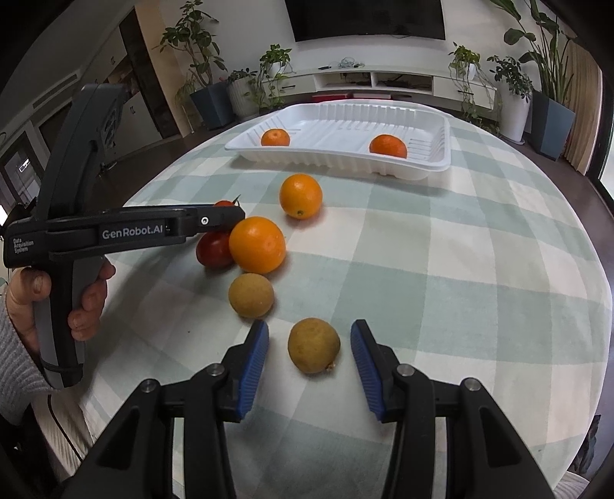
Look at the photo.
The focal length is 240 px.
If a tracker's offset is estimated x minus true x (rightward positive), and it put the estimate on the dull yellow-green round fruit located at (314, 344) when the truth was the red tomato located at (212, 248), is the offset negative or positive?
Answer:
Positive.
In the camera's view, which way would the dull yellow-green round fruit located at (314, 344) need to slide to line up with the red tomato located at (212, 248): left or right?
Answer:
Left.
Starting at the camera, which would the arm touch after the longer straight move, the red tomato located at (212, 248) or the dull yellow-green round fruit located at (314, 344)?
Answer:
The red tomato.
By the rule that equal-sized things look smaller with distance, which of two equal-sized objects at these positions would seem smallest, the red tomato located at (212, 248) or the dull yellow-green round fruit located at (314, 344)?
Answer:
The red tomato.
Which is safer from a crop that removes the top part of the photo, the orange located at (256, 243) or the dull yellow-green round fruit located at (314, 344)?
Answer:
The dull yellow-green round fruit.
